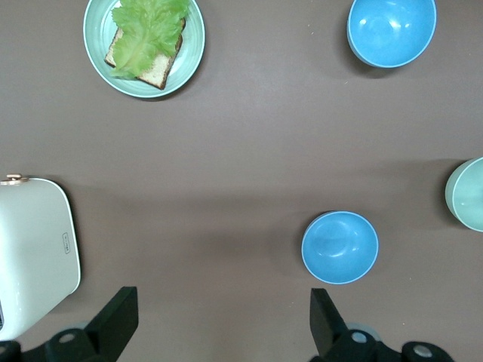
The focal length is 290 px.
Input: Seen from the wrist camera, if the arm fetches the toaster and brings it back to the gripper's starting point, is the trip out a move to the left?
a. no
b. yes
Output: b
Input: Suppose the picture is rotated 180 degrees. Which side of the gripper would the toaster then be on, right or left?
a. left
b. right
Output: b
